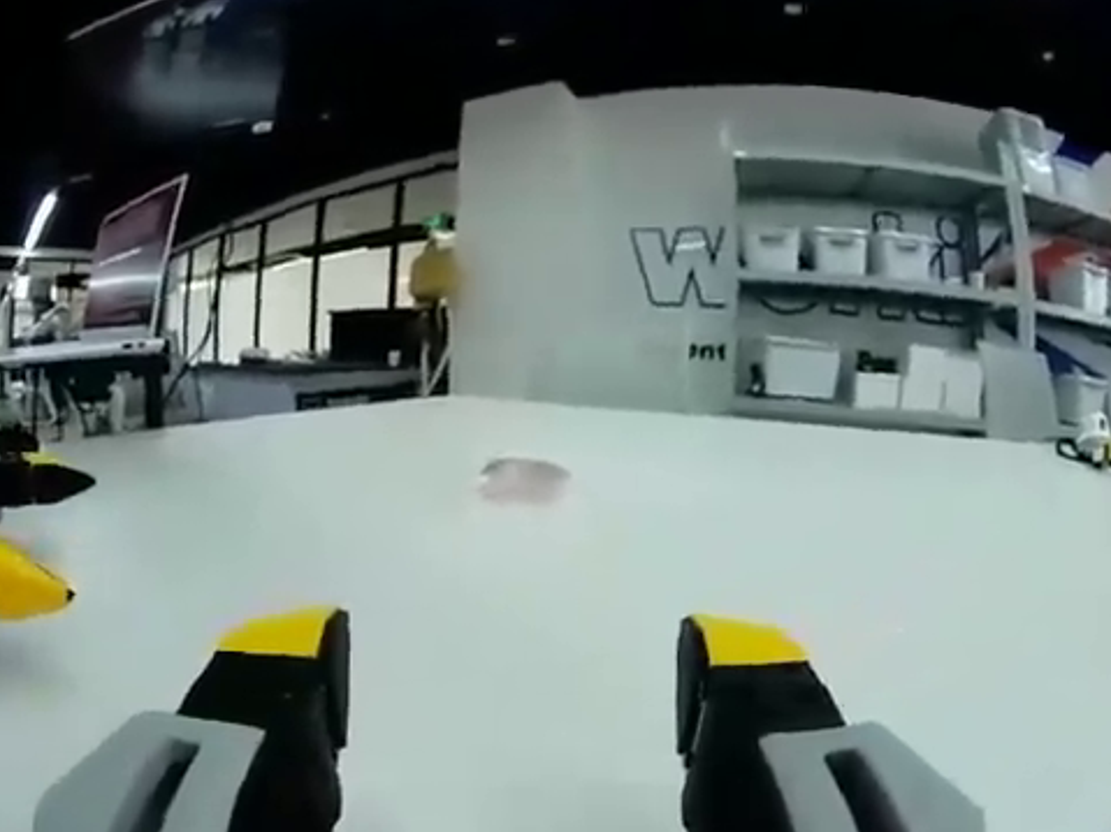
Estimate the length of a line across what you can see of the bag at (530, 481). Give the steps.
Real span ≈ 7.7 cm
Opposite edges: (478, 478), (566, 484)
Span in the image = √((566 − 478)² + (484 − 478)²) = 88 px
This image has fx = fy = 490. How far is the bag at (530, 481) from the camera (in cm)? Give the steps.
Distance from the camera = focal length × real span / span in the image = 490 × 7.7 / 88 = 42.9 cm
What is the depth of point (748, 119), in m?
2.31
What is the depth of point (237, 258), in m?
4.78
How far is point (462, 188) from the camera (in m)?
2.95
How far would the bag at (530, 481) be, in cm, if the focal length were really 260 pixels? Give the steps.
Distance from the camera = focal length × real span / span in the image = 260 × 7.7 / 88 = 22.8 cm
